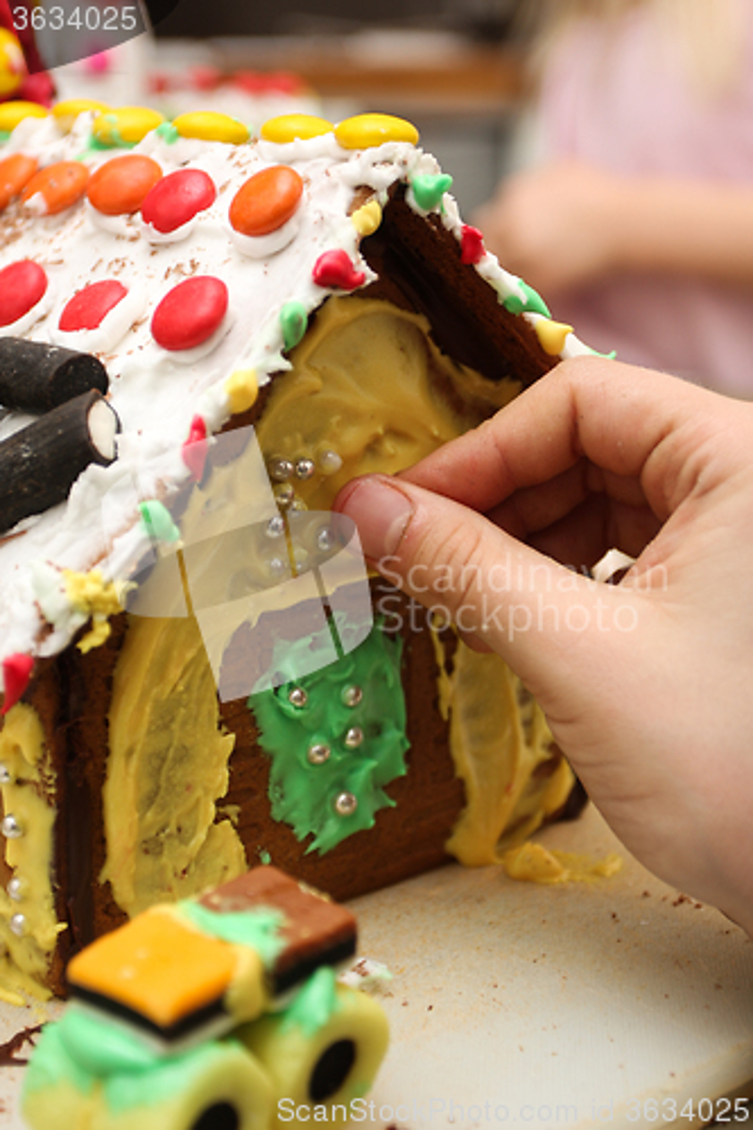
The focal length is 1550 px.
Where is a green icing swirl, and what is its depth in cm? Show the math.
Location: (331, 728)
Opposite edges: (310, 850), (376, 624)
Size in the image = √((376 − 310)² + (850 − 624)²) = 235 px
True size ≈ 5.1 cm
Depth = focal length × true size ÷ size in the image = 1550 × 5.1 ÷ 235 = 33.6 cm
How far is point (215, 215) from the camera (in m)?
0.32
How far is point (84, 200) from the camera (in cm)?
34.8
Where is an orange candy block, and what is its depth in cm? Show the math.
Location: (157, 968)
Opposite edges: (68, 966), (234, 970)
Size in the image = √((234 − 68)² + (970 − 966)²) = 166 px
True size ≈ 2.6 cm
Depth = focal length × true size ÷ size in the image = 1550 × 2.6 ÷ 166 = 24.3 cm
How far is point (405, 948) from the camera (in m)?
0.33
